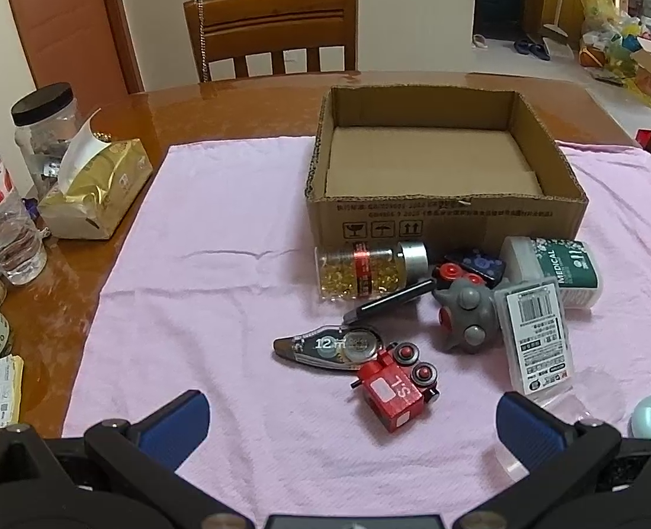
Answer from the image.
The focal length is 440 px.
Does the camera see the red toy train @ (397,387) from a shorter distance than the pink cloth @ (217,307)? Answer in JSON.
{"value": true}
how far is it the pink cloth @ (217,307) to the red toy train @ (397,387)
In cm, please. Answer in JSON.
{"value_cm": 17.8}
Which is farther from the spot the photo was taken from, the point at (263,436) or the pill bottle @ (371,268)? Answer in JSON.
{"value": "pill bottle @ (371,268)"}
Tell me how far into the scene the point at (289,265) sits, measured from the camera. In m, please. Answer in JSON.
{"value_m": 0.411}
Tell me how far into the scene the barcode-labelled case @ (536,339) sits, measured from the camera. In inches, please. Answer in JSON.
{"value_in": 11.6}
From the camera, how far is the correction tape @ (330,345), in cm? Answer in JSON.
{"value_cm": 33.6}
